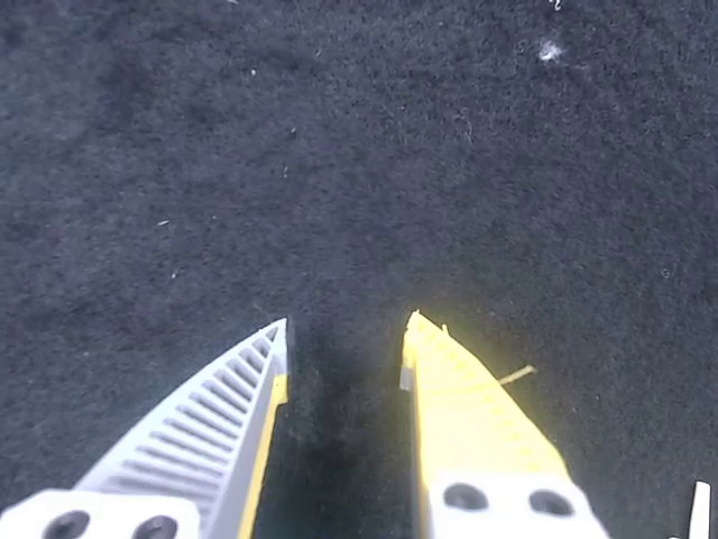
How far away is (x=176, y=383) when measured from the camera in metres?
0.141

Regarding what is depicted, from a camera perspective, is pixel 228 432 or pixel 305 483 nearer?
pixel 228 432

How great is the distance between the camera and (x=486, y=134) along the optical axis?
165 mm

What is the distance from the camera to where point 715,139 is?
188 millimetres

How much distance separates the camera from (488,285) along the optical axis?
0.165m

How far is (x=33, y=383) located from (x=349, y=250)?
0.301 ft

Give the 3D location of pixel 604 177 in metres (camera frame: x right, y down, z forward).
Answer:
(0.085, -0.032, 0.176)

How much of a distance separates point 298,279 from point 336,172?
0.112 ft

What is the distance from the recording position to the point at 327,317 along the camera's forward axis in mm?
152

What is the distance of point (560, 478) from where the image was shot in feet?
0.261

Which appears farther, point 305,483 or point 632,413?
point 632,413

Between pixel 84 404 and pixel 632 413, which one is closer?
pixel 84 404

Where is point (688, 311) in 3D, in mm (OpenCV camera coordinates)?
(120, 15, 184)

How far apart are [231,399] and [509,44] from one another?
5.59 inches

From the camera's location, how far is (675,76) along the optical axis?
0.184m

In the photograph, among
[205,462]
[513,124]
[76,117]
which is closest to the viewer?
[205,462]

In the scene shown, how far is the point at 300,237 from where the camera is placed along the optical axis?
0.492ft

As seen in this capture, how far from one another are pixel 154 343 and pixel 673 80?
0.647 feet

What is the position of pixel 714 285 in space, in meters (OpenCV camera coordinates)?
(0.131, 0.006, 0.187)

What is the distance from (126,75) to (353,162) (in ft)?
0.219

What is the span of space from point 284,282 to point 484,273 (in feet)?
0.212

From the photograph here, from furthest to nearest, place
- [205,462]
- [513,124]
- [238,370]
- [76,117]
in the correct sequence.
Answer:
[513,124] → [76,117] → [238,370] → [205,462]

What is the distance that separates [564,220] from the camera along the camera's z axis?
0.172m
